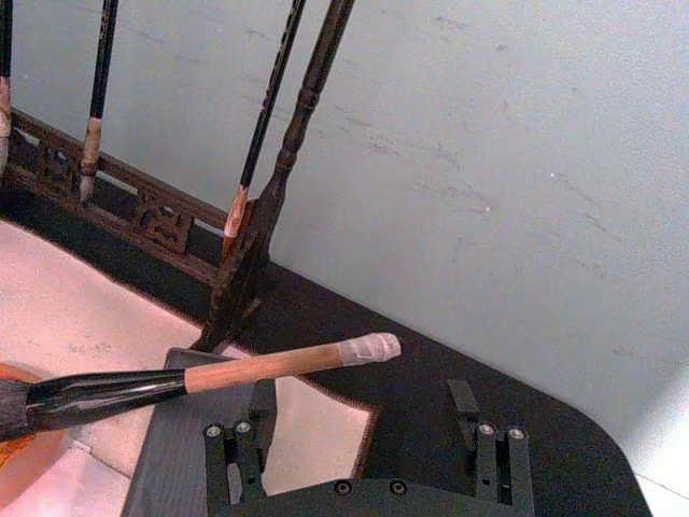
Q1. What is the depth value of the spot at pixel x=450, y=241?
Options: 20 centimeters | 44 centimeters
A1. 44 centimeters

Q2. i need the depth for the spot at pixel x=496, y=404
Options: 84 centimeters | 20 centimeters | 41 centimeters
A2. 41 centimeters

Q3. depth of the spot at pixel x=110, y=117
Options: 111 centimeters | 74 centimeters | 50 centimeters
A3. 50 centimeters

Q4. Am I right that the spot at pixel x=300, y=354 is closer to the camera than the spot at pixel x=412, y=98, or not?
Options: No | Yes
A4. Yes

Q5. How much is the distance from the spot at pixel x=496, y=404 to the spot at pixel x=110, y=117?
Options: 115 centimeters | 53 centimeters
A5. 53 centimeters

